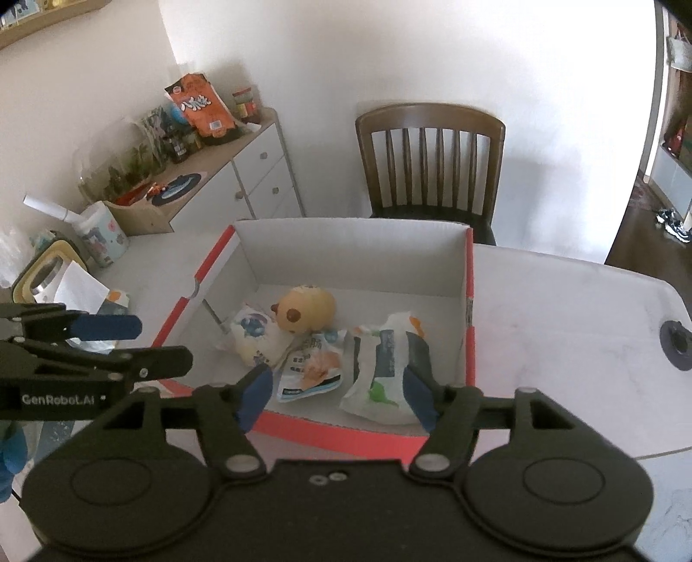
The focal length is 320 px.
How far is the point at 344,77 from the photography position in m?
0.823

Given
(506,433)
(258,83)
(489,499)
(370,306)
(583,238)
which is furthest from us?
(583,238)

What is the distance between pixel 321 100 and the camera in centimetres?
90.2

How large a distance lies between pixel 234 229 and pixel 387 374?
0.250 m

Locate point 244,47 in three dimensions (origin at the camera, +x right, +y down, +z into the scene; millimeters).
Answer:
(-312, -813, 788)

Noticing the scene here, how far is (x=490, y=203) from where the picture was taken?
0.925m

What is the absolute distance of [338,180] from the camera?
3.701ft

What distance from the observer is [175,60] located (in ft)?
2.744

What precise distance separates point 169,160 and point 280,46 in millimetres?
505

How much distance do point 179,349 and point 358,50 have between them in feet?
3.131

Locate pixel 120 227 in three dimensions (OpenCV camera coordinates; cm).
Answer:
(-53.0, -16.7, 63.9)

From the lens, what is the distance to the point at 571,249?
3.360 feet

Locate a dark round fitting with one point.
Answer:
[677,344]

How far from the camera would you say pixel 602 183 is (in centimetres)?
78.2

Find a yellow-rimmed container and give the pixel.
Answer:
[43,276]

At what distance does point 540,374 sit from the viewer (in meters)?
0.288

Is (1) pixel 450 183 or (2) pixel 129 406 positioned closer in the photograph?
(2) pixel 129 406

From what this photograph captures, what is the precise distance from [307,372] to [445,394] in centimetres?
24.2

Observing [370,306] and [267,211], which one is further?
[267,211]
